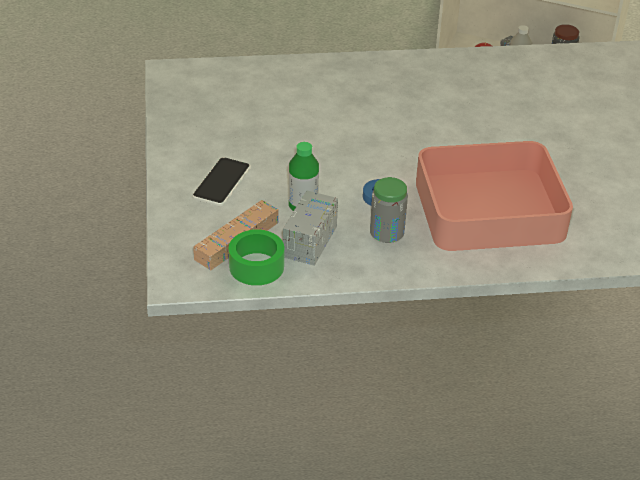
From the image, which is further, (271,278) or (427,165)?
(427,165)

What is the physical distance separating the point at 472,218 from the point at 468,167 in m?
0.15

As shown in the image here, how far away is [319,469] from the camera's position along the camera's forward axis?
290.3 centimetres

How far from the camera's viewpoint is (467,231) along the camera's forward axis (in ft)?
7.39

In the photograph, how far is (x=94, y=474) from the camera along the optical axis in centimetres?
287.5

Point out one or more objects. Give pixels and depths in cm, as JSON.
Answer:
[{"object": "jar", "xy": [388, 210], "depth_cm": 223.4}, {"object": "phone", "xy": [221, 181], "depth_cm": 241.2}]

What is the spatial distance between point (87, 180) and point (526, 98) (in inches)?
62.61

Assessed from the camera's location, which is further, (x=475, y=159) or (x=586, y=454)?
(x=586, y=454)

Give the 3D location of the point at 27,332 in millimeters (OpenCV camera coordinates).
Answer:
(-787, 249, 3228)

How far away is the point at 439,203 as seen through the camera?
238.5 cm

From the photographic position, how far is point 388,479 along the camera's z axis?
2.89 m

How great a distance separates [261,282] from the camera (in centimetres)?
219.1

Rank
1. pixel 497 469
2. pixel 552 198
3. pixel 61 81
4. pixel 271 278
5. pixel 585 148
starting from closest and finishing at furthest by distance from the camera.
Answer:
pixel 271 278
pixel 552 198
pixel 585 148
pixel 497 469
pixel 61 81

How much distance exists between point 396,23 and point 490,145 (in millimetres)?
2169

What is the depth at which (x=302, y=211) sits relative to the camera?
2246mm

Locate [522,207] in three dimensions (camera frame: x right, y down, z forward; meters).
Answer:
(0.402, -0.065, 2.382)

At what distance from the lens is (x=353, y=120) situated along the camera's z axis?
2.60 m

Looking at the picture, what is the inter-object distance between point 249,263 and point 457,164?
1.736 ft
